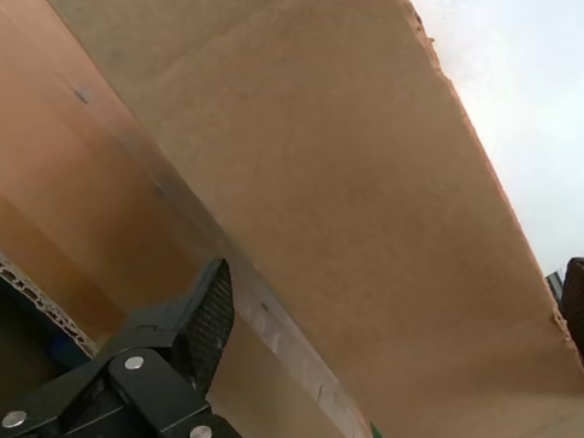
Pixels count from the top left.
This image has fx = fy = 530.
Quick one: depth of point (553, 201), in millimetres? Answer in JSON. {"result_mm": 371}
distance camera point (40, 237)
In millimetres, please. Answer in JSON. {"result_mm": 165}
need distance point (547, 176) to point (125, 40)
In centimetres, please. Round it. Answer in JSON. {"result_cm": 33}
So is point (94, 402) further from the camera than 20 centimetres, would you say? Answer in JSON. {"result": false}
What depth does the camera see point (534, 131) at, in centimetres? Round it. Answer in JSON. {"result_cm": 34}
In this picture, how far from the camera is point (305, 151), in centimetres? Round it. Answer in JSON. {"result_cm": 11}
